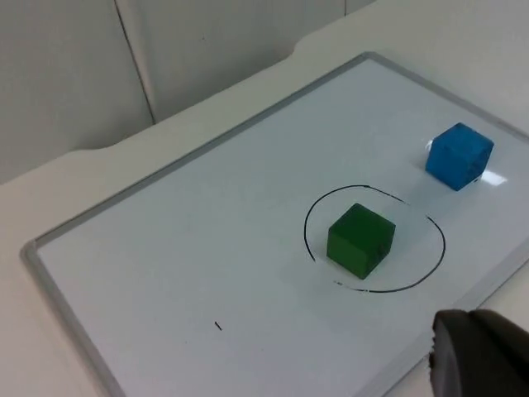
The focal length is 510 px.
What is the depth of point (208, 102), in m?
0.76
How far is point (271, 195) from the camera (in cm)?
62.1
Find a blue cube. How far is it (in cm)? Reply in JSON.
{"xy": [460, 155], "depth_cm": 57.6}
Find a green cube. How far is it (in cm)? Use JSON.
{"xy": [360, 241], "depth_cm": 50.5}
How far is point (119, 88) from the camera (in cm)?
71.0
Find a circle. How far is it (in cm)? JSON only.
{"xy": [435, 264], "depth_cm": 53.9}
